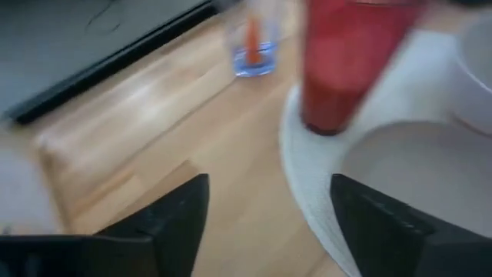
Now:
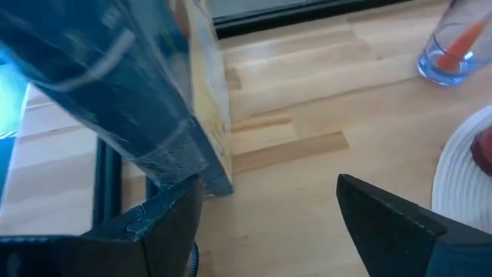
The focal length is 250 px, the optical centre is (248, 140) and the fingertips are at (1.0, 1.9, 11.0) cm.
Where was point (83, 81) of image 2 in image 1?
out of view
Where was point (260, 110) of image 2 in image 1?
[96, 179]
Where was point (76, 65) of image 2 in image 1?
out of view
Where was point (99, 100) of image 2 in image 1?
out of view
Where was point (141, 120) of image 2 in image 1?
out of view
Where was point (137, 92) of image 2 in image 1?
out of view
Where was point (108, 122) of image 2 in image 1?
out of view
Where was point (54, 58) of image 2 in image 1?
out of view
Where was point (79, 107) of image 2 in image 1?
out of view
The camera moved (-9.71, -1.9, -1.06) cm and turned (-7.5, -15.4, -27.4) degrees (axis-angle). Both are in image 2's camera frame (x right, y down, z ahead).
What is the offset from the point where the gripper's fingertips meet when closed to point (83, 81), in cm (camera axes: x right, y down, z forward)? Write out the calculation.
In image 1: out of view, so can't triangulate
Depth by eye ≈ 10.3 cm
Right of the camera = (x - centre x) × depth / focal length = (83 - 248) × 10.3 / 250 = -6.8 cm
Down from the camera = (y - centre y) × depth / focal length = (81 - 140) × 10.3 / 250 = -2.4 cm
From the fingertips = (right, down, depth) - fingertips = (-6.8, -2.4, 10.3) - (1.0, 1.9, 11.0) = (-7.8, -4.3, -0.7) cm
Is that point where the fingertips would close? no
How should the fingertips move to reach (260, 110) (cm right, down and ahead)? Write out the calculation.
In image 1: (96, 179)
Lens distortion: small
With the camera's turn undone = (96, 179) rotated by (7.5, 15.4, 27.4) degrees = (181, 93)
Disparity in x = 181 - 260 = -79 px
Pixels from centre = 181 - 248 = -67 px
Depth = (focal length × move right - pixels from centre × move ahead) / disparity = (250 × (-9.71) - (-67) × (-1.06)) / (-79) = (-2427.5 - 71.02) / (-79) = -2498.52 / (-79) = 31.6 cm
Right of the camera = (x - centre x) × depth / focal length = (260 - 248) × 31.6 / 250 = 1.5 cm
Down from the camera = (y - centre y) × depth / focal length = (110 - 140) × 31.6 / 250 = -3.8 cm
From the fingertips = (right, down, depth) - fingertips = (1.5, -3.8, 31.6) - (1.0, 1.9, 11.0) = (0.5, -5.7, 20.6) cm
Is that point where the fingertips would close? no
